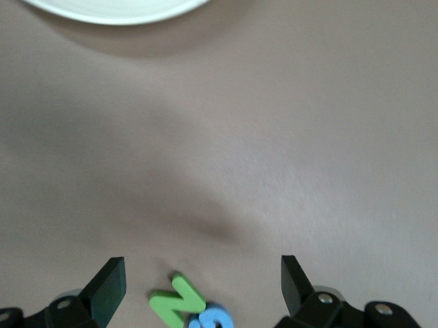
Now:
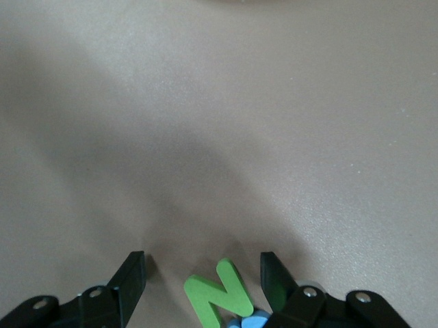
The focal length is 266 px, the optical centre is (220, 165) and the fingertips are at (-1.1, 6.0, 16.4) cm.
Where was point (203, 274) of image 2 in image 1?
[162, 288]
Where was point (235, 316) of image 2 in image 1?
[192, 314]
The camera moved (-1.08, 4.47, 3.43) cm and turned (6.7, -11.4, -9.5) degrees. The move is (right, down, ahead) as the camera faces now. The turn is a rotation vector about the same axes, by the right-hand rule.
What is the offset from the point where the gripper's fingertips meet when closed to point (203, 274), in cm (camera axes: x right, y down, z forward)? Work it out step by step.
In image 1: (162, 288)
Lens distortion: small
Corrected for the turn = (162, 288) rotated by (-6.7, 11.4, 9.5) degrees = (191, 316)
Shift in y = 316 − 274 = 42 px
Pixels from centre = 316 − 165 = 151 px
Depth = (focal length × move down − pixels from centre × move ahead) / shift = (266 × 4.47 − 151 × 3.43) / 42 = (1189.02 − 517.93) / 42 = 671.09 / 42 = 16.0 cm
Right of the camera = (x − centre x) × depth / focal length = (203 − 220) × 16.0 / 266 = -1.0 cm
Down from the camera = (y − centre y) × depth / focal length = (274 − 165) × 16.0 / 266 = 6.6 cm
Offset = (right, down, depth) − fingertips = (-1.0, 6.6, 16.0) − (-1.1, 6.0, 16.4) = (0.1, 0.6, -0.4) cm
If I closed now, would that point be between the fingertips? yes
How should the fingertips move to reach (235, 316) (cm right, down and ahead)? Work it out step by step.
In image 1: (192, 314)
Lens distortion: small
Corrected for the turn = (192, 314) rotated by (-6.7, 11.4, 9.5) degrees = (216, 353)
Shift in y = 353 − 316 = 37 px
Pixels from centre = 353 − 165 = 188 px
Depth = (focal length × move down − pixels from centre × move ahead) / shift = (266 × 4.47 − 188 × 3.43) / 37 = (1189.02 − 644.84) / 37 = 544.18 / 37 = 14.7 cm
Right of the camera ≈ 0.8 cm
Down from the camera ≈ 8.5 cm
Offset = (right, down, depth) − fingertips = (0.8, 8.5, 14.7) − (-1.1, 6.0, 16.4) = (1.9, 2.5, -1.7) cm
If I closed now, would that point be between the fingertips? no
